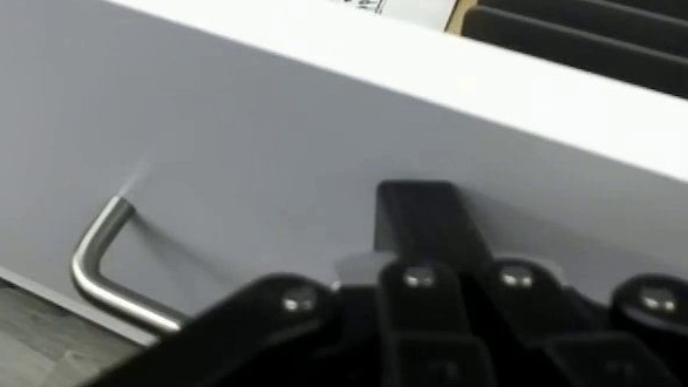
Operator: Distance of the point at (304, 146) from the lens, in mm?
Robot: Approx. 181 mm
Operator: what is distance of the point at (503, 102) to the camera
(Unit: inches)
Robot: Approx. 6.2 in
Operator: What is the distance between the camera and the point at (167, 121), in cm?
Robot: Approx. 19.3 cm
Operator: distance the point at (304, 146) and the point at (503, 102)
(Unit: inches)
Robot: Approx. 1.8 in
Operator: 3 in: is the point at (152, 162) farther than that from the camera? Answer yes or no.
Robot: Yes
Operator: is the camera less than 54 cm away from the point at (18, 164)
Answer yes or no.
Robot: Yes
